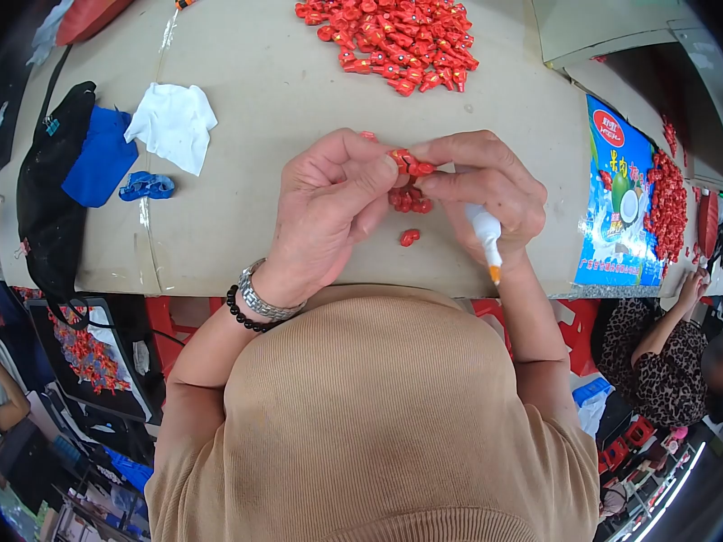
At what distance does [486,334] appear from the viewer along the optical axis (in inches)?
8.50

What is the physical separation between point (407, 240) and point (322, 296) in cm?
9.9

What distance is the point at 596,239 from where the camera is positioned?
1.011 ft

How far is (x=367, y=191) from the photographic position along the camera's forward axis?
17.0cm

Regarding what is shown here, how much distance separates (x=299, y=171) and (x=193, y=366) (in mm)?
214

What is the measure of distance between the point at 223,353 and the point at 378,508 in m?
0.179

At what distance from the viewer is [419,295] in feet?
0.910

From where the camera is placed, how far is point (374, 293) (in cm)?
27.8

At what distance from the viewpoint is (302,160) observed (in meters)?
0.169

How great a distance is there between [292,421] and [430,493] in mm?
99

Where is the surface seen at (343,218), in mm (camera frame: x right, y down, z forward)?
(-11, -32, 169)

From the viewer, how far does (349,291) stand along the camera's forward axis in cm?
27.5

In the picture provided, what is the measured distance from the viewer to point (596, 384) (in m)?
1.370

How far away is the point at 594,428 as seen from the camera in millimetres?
1303

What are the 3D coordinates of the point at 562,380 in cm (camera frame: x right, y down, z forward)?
(23.6, 12.5, 24.5)

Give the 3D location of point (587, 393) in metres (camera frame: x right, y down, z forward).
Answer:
(1.544, 0.811, 1.275)
